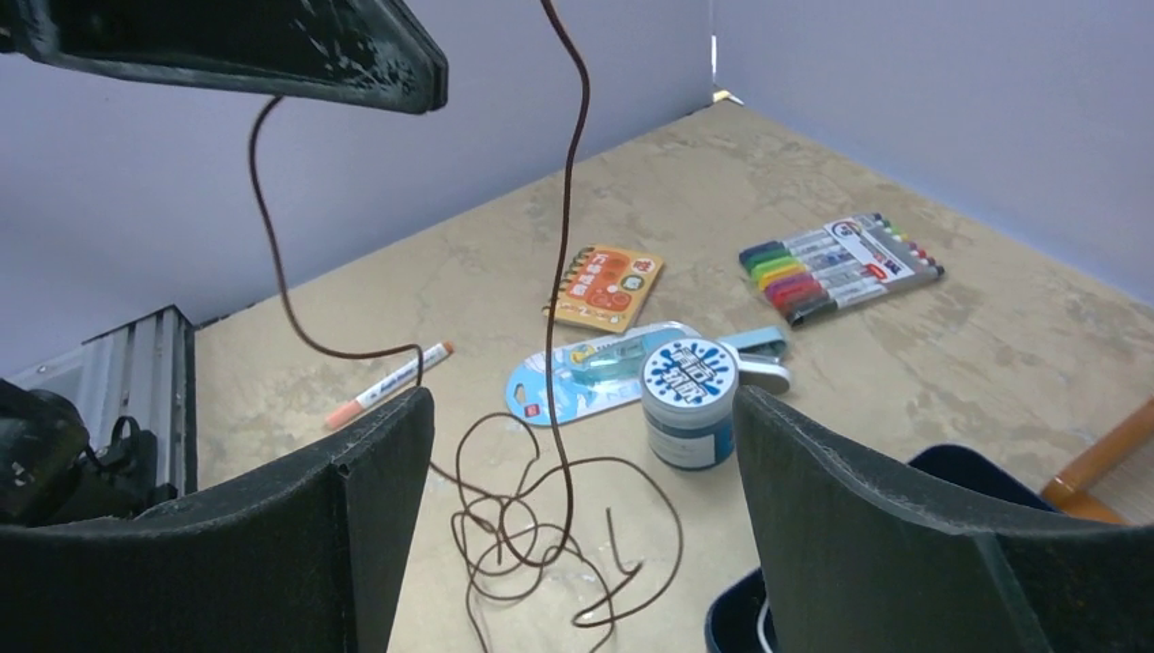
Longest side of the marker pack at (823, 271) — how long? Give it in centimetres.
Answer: roughly 14.5 centimetres
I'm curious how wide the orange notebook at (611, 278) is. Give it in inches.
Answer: roughly 3.2 inches
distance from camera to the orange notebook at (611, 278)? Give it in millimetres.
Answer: roughly 553 millimetres
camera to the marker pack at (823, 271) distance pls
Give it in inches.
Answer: roughly 20.1 inches
